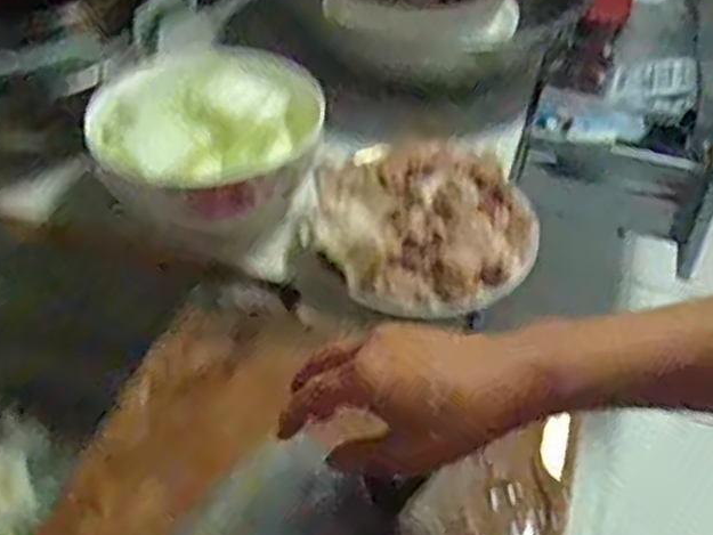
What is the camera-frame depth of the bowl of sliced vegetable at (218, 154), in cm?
68.3
